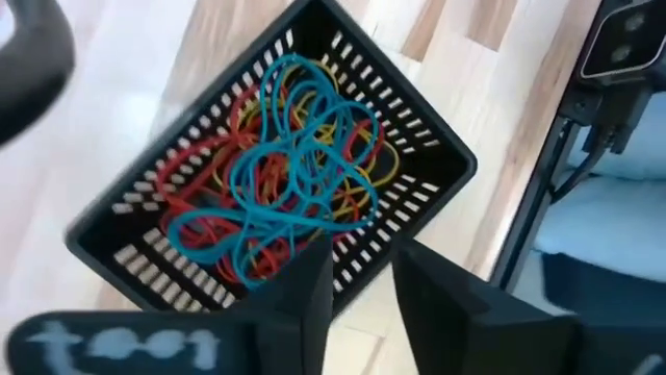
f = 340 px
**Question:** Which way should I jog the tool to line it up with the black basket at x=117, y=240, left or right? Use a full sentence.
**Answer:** Relative to the end effector, the black basket at x=117, y=240 falls on the left.

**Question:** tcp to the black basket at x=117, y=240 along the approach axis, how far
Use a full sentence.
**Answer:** Counting only the direction the gripper points, the black basket at x=117, y=240 is ahead of the jaw tips by 0.039 m.

